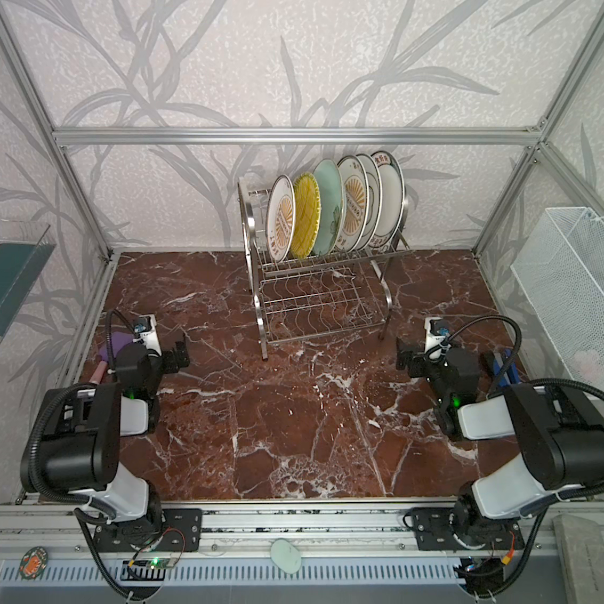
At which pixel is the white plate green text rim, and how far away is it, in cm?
(392, 208), 79.5 cm
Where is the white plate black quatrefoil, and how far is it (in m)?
(369, 164), 0.753 m
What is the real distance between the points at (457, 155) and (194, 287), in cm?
80.8
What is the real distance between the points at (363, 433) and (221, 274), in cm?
59.9
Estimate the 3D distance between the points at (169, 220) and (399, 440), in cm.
87.2
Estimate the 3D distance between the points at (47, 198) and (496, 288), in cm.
128.7
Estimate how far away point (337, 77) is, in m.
0.889
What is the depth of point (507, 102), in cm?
93.0
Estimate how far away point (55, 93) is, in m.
0.900
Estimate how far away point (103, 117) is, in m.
0.948
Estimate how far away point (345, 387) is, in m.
0.948
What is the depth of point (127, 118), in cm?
95.3
